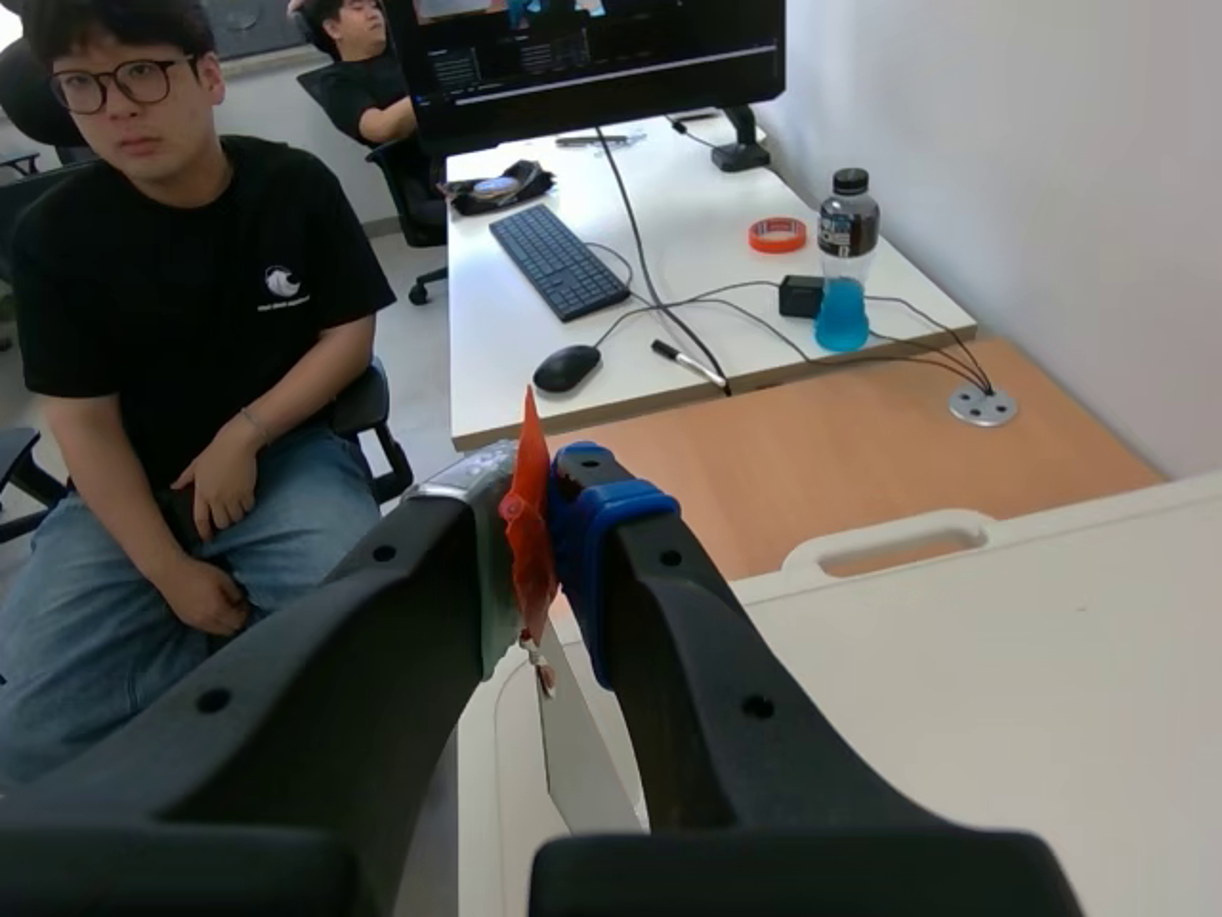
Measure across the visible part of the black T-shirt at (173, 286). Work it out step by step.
Physical size ≈ 49.0 cm
Edge pixels: (43, 392), (323, 164)
Size in pixels = sqrt((323 - 43)^2 + (392 - 164)^2) = 361 px
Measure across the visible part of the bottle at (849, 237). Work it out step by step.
Physical size ≈ 22.6 cm
Edge pixels: (844, 351), (852, 169)
Size in pixels = sqrt((852 - 844)^2 + (351 - 169)^2) = 182 px
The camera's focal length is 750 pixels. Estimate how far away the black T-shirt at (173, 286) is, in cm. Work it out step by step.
Distance = focal length * physical size / size in pixels = 750 * 49.0 / 361 = 101.8 cm
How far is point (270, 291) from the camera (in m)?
1.058
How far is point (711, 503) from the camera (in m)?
0.801
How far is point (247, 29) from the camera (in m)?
2.796
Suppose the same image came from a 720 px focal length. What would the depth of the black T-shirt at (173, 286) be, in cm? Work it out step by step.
Distance = focal length * physical size / size in pixels = 720 * 49.0 / 361 = 97.7 cm
